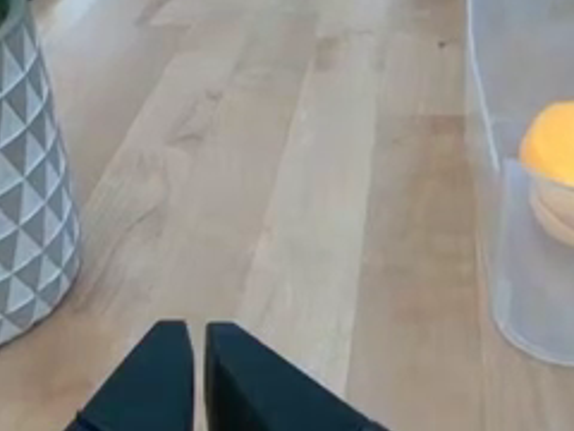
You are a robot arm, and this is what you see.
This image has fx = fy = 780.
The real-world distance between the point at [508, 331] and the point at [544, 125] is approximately 11.1 centimeters.
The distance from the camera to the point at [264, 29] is 57.6 centimeters.
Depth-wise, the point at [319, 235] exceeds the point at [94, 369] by 6.9 centimeters.
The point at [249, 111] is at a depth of 48.0 centimeters.
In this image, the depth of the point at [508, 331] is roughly 32.2 centimeters.
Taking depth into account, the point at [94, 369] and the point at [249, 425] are 24.4 centimeters apart.
